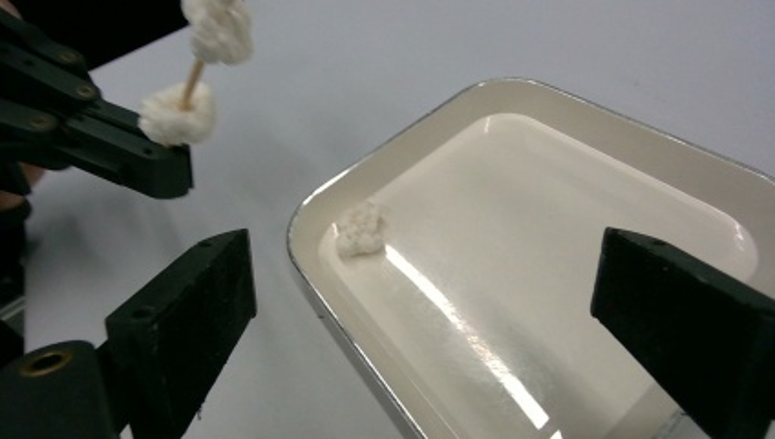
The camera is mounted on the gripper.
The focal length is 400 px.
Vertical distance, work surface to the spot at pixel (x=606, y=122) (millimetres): 16
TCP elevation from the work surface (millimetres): 54
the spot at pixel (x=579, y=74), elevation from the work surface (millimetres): 0
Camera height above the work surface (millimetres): 146
